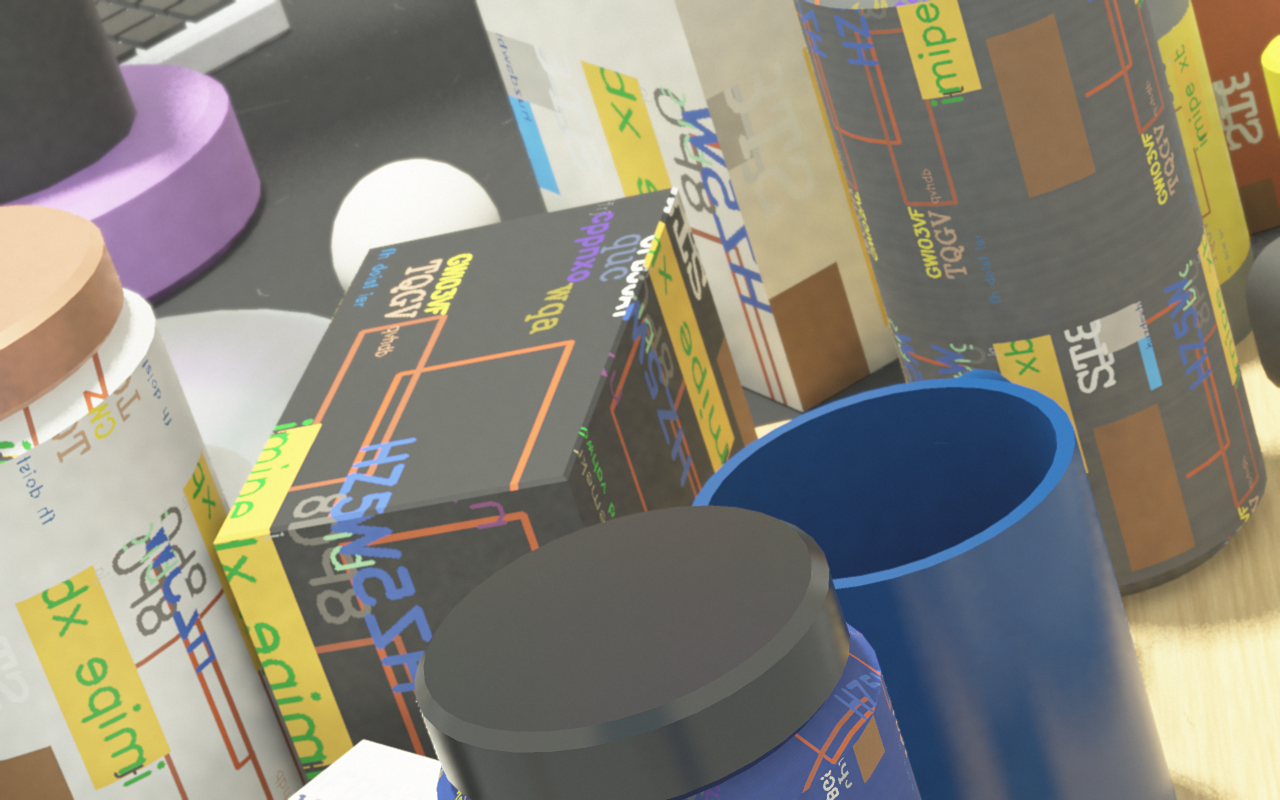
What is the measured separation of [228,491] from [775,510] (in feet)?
0.83

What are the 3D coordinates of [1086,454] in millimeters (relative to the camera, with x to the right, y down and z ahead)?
(84, 10, 688)

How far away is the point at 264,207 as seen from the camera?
1030 mm

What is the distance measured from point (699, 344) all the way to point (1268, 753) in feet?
0.54

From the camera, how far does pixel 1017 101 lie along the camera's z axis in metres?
0.66

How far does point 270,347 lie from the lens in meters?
0.90

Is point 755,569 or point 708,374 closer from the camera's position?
point 755,569

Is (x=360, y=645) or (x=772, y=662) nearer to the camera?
(x=772, y=662)

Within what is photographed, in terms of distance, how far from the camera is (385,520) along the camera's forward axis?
67.1 cm

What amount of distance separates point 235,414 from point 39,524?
0.23 meters

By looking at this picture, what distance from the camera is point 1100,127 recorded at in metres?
0.66

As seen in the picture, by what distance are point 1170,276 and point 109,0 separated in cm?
58.5

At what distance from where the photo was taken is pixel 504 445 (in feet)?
2.23

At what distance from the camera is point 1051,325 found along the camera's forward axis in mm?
676

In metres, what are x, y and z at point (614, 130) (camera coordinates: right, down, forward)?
(-0.006, -0.061, 0.832)

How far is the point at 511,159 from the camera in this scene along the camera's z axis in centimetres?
100.6

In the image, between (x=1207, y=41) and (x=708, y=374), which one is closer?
(x=708, y=374)
